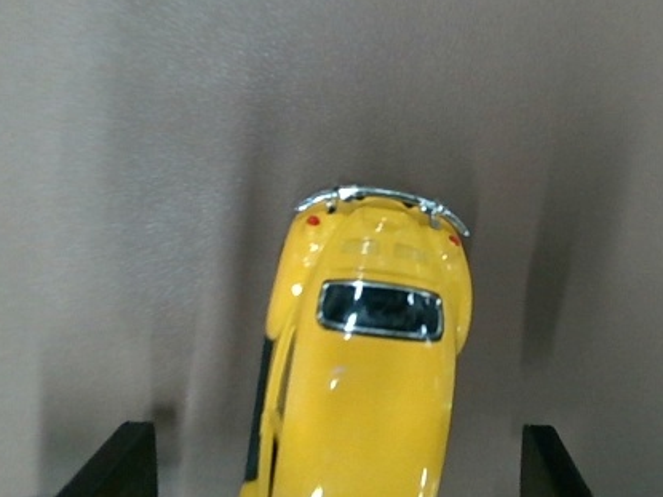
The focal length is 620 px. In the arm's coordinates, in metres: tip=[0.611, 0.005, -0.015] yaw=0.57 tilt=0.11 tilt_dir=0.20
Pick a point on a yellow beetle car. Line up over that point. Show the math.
Yellow beetle car: at (361, 406)
Spot straight below the gripper: (341, 437)
Error right in the image ≈ 0.003 m
Error up in the image ≈ 0.029 m
Image right, in the arm's axes = (cos(yaw), sin(yaw)) = (cos(0.57), sin(0.57)) = (0.842, 0.540)
Image up, in the arm's axes = (-sin(yaw), cos(yaw)) = (-0.540, 0.842)
Move = error right × image right + error up × image up = 0.003 × (0.842, 0.540) + 0.029 × (-0.540, 0.842) = (-0.013, 0.026) m
Target = tip + move = (0.611, 0.005) + (-0.013, 0.026) = (0.598, 0.031) m
Length of the move = √((-0.013)² + 0.026²) = 0.029 m
Lined up before moving (within 0.02 m)? 0.029 ≥ 0.02, so no
